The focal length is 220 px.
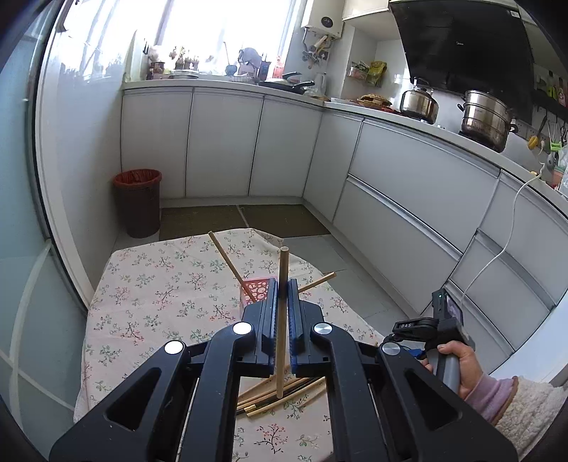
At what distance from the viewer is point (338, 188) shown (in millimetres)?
1187

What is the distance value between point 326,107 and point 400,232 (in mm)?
887

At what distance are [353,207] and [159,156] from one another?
3.557ft

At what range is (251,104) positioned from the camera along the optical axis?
41.57 inches

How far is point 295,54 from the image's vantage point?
4.498ft

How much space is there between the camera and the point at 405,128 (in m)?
0.73

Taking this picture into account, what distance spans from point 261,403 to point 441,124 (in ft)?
5.17

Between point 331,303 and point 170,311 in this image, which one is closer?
point 170,311

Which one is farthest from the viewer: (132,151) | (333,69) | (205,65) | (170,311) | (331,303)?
(333,69)

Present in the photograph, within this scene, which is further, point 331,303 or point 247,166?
point 247,166

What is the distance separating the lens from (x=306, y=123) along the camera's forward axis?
1240 millimetres

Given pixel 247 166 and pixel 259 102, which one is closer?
pixel 259 102

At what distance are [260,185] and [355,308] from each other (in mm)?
933

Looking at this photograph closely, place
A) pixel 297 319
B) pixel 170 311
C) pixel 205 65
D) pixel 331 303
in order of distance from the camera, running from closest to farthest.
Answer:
pixel 297 319 → pixel 170 311 → pixel 331 303 → pixel 205 65

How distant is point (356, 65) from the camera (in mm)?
1246

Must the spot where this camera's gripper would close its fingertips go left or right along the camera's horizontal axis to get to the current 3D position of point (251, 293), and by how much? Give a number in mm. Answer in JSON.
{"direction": "left", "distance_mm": 58}

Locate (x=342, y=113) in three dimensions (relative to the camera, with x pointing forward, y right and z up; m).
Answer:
(1.070, 0.328, 0.666)

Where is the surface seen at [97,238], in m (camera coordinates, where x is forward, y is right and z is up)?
(0.631, -0.739, -0.026)

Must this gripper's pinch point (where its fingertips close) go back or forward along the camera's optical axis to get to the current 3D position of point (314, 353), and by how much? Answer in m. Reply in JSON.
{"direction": "back", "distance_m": 0.058}

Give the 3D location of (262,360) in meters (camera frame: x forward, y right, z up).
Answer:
(0.069, -0.008, -0.046)

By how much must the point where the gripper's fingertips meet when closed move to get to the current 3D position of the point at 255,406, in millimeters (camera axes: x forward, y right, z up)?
(139, -47, -246)

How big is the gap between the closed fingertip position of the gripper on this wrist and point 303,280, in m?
0.45

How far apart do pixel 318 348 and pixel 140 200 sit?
1028mm

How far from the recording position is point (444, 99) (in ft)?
2.97

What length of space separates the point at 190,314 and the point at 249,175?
1.04m

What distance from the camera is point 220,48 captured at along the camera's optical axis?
47.99 inches

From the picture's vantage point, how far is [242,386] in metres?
0.30
